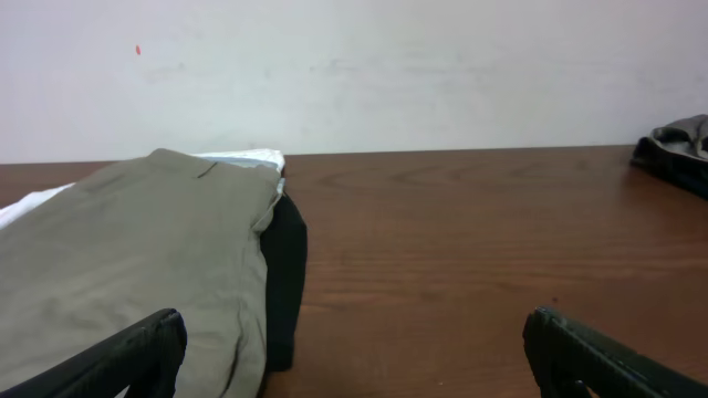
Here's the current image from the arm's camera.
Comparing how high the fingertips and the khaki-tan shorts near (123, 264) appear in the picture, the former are lower.
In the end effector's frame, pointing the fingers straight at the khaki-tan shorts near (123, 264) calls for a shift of 21.5cm left and 12.7cm down.
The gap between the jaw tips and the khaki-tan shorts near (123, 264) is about 31.8cm.
